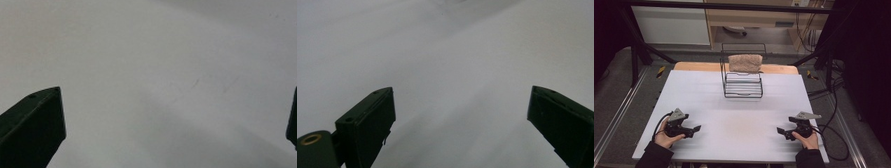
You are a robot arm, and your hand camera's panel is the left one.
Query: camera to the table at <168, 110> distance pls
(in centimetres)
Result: Looks like 14.4 centimetres.
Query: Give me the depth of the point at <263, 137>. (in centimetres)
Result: The depth is 12.1 centimetres.
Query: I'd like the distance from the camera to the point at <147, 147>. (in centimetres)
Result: Maybe 13.3 centimetres.
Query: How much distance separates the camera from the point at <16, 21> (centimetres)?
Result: Approximately 24.9 centimetres.
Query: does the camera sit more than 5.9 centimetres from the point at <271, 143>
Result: yes
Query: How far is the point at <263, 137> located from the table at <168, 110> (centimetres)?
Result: Roughly 5.5 centimetres in a straight line.
